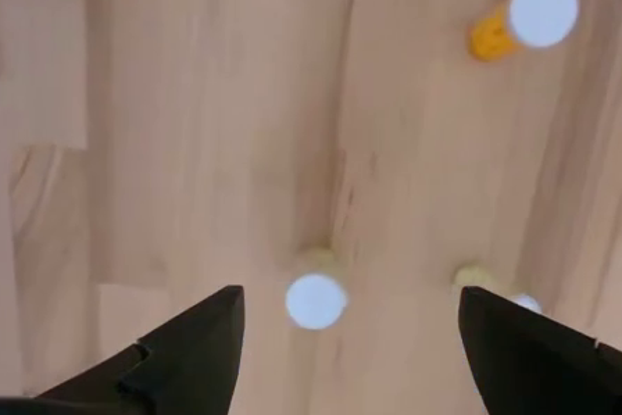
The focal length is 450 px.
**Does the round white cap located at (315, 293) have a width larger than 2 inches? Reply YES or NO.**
NO

